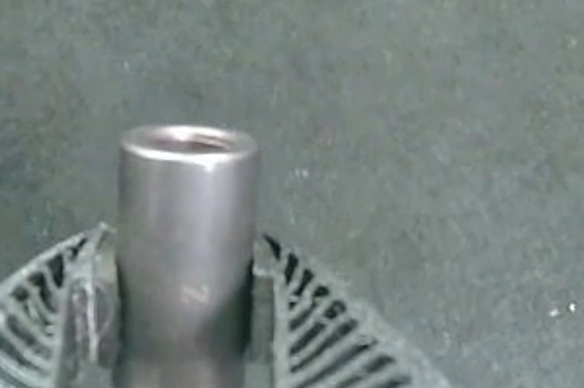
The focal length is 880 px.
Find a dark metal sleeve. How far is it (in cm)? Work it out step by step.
Pixel: (186, 262)
Endpoints: (117, 267), (250, 274)
Apparent span = √((250 − 117)² + (274 − 267)²) = 133 px
Physical span ≈ 1.8 cm
Depth = focal length × physical span / apparent span = 880 × 1.8 / 133 = 11.9 cm
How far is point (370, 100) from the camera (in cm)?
20.3
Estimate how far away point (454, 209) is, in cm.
19.4
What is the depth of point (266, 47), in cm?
20.9
